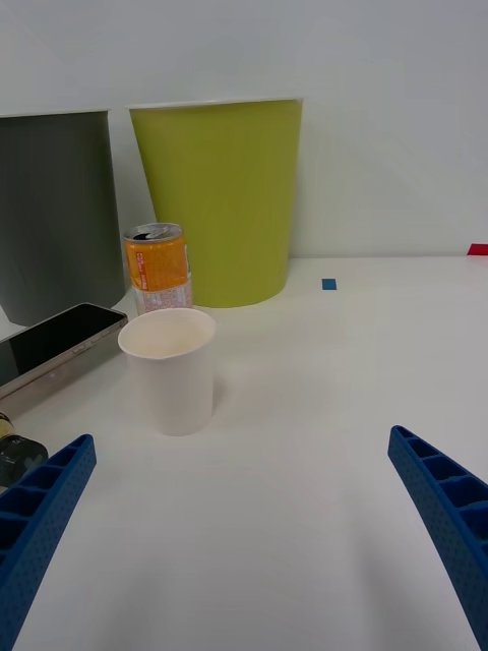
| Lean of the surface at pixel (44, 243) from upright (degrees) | 6 |
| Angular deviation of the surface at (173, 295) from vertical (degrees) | 0 |
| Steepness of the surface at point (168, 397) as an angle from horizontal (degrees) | 81 |
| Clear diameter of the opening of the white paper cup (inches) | 2.6 |
